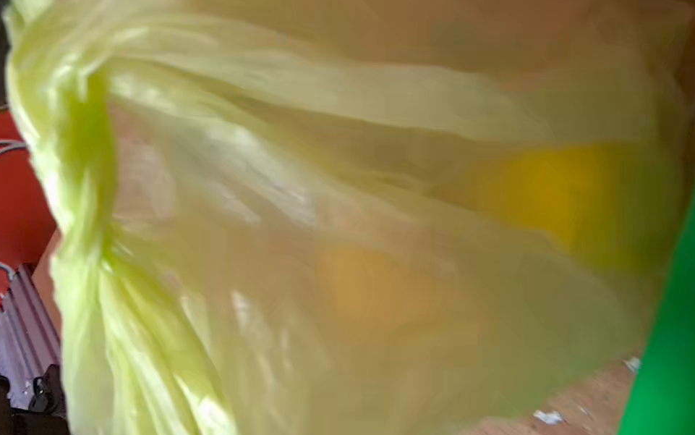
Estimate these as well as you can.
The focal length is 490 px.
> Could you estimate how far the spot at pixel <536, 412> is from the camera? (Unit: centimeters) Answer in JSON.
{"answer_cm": 28.6}
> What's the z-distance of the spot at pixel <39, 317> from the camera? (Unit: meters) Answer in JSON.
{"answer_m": 0.573}
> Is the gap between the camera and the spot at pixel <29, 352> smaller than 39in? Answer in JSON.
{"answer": true}
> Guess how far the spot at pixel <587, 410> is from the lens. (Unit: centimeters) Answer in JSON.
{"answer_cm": 27.9}
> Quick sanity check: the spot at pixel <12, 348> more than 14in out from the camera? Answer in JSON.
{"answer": true}
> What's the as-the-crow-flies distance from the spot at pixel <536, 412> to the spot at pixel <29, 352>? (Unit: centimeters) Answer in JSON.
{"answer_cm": 58.4}
